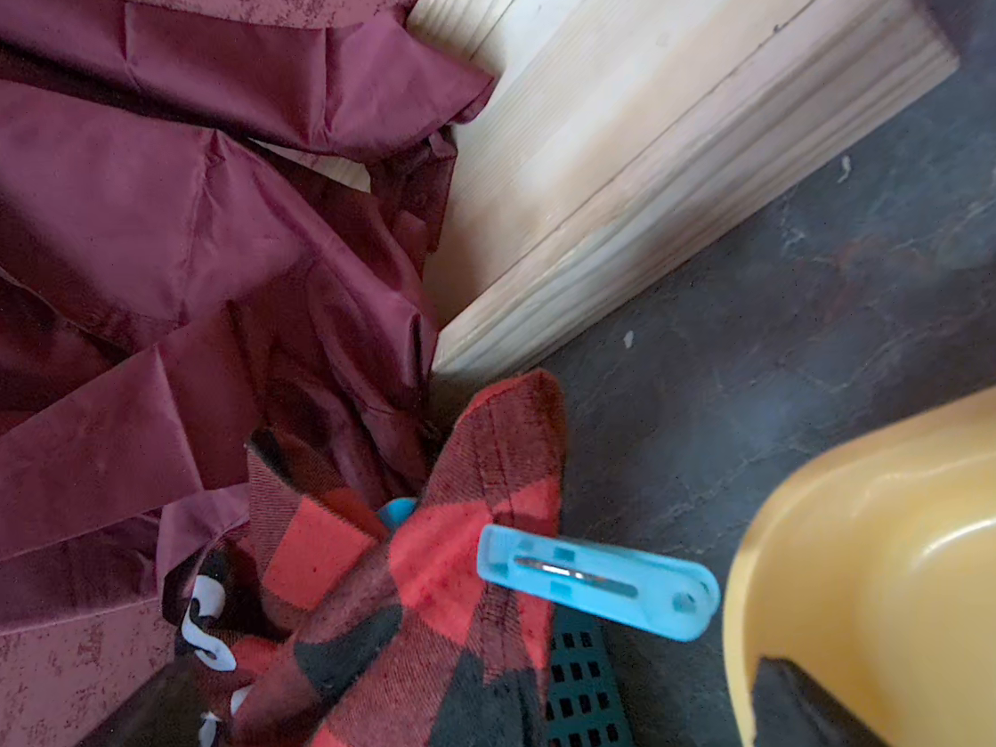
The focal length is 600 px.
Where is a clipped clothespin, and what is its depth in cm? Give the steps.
Pixel: (595, 584)
Opposite edges: (477, 553), (716, 608)
Apparent size = √((716 - 477)² + (608 - 553)²) = 245 px
Real size ≈ 5.8 cm
Depth = focal length · real size / apparent size = 600 · 5.8 / 245 = 14.2 cm
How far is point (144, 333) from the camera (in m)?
0.372
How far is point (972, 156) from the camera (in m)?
0.184
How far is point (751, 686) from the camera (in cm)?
14.9
